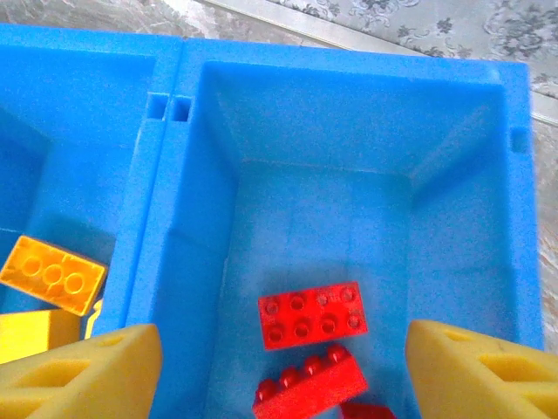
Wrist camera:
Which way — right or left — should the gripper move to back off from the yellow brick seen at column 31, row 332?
right
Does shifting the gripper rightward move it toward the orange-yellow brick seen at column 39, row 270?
No.
